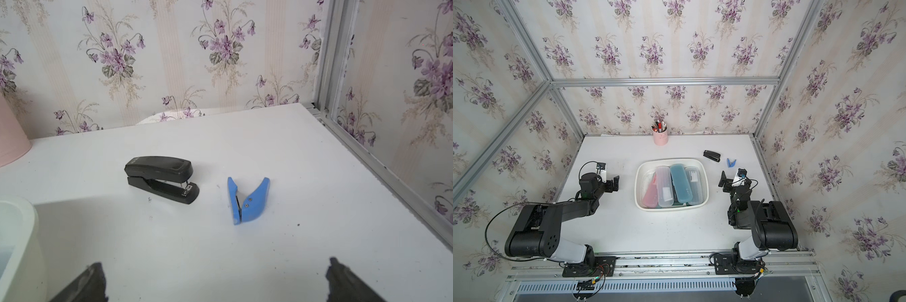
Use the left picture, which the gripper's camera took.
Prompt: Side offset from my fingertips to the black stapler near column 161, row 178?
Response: Left 2.5 inches.

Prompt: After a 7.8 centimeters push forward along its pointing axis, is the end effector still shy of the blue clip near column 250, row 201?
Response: Yes.

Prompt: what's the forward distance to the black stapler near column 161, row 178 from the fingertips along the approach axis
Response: 6.8 inches.

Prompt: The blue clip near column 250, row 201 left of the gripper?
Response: No.

